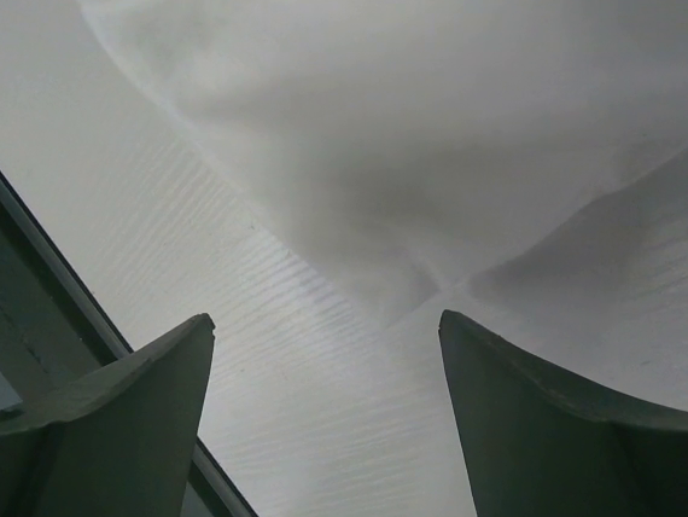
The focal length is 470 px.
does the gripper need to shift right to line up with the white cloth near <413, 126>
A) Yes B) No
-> A
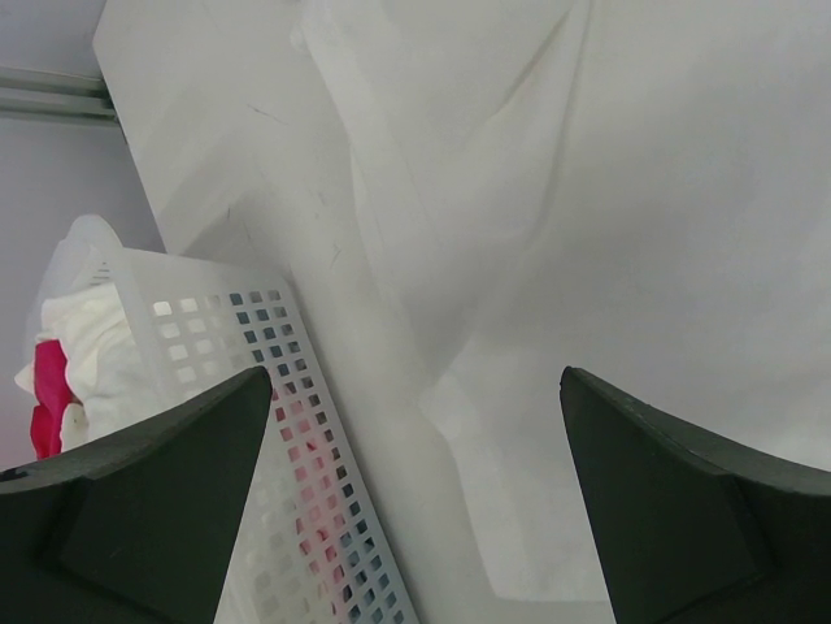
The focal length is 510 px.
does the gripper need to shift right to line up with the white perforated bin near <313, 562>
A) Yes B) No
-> B
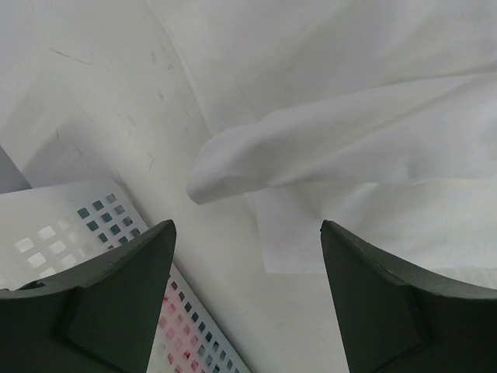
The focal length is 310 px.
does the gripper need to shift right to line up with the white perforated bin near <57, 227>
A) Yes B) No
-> B
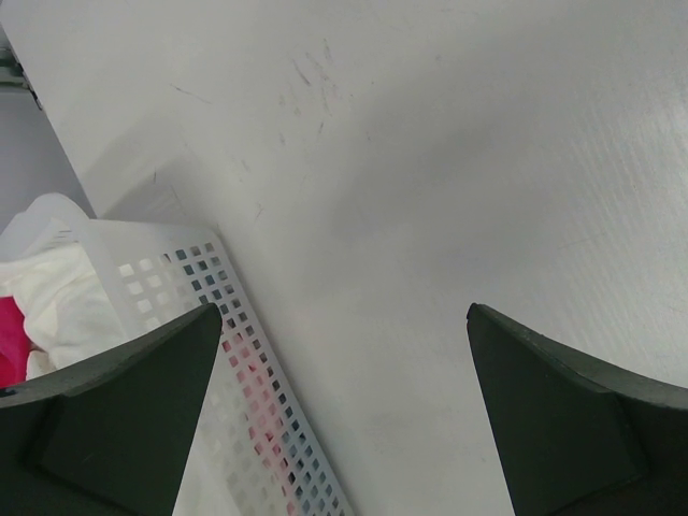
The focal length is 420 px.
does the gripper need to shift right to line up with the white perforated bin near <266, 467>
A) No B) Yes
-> A
